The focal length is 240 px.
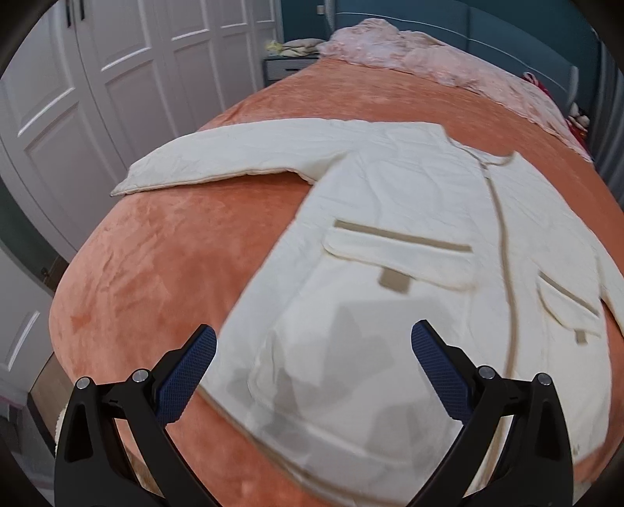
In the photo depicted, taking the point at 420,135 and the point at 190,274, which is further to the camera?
the point at 420,135

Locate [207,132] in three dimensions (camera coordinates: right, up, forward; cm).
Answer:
(-20.2, 23.6, 39.3)

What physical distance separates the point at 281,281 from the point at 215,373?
0.330 ft

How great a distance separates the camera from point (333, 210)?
10.41 inches

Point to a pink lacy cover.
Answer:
(421,58)

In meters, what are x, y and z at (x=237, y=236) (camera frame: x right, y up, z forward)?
(-0.086, 0.020, 0.268)

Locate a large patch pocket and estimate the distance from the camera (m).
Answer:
[397, 257], 0.222 m

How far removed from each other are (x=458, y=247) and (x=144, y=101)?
122.6cm

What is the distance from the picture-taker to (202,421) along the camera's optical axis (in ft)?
0.491

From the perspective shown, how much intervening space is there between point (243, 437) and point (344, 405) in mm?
87

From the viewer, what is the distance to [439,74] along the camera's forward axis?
813mm

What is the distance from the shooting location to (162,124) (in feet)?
2.866

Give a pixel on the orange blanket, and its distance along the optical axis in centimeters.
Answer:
(155,265), 24.1 centimeters

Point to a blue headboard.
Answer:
[507,27]

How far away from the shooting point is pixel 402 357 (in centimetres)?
16.2

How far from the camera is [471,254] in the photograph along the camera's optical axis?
0.225 meters

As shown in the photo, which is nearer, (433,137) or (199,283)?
(199,283)

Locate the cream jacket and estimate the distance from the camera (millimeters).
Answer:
(410,281), 203 millimeters

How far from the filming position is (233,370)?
0.167 metres

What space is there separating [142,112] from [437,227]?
1.181 meters

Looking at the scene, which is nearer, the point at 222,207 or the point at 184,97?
the point at 222,207

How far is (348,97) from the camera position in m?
0.568
